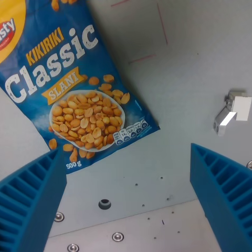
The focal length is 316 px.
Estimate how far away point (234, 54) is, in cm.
37.2
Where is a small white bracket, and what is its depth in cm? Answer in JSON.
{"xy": [233, 110], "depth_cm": 37.9}
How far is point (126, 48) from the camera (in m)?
0.370
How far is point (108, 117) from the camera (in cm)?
37.5
